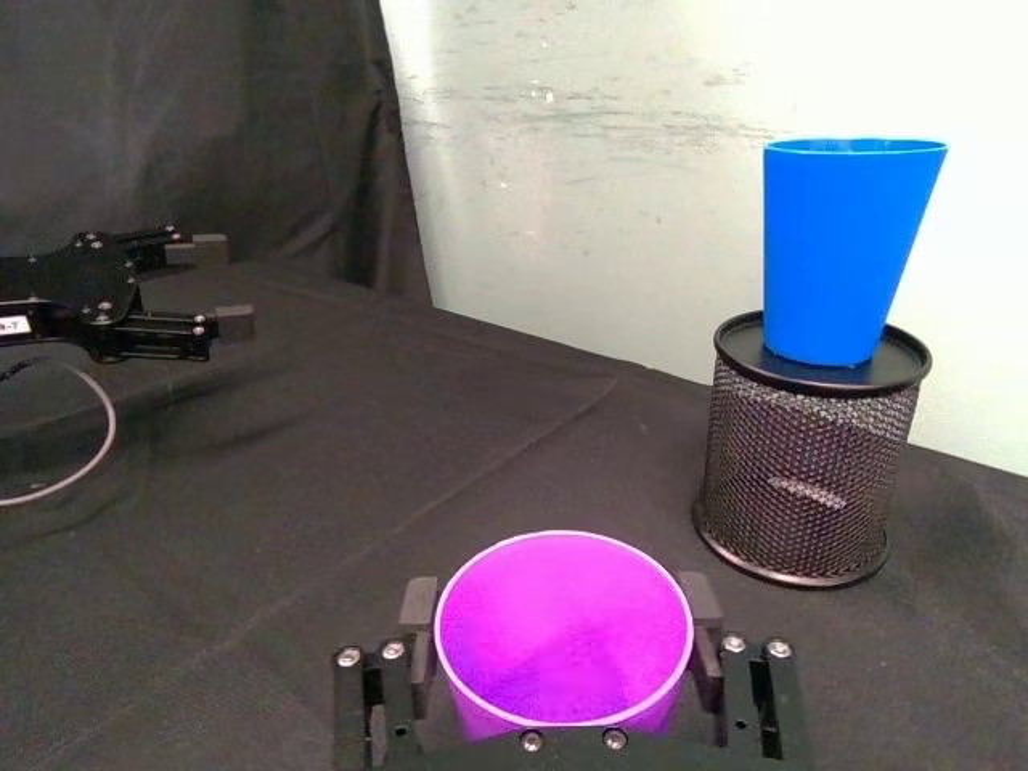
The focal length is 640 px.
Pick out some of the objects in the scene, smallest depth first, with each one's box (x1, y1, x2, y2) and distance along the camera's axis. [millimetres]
- blue cup: [765, 138, 948, 366], 221 mm
- black mesh pen holder: [694, 312, 932, 588], 248 mm

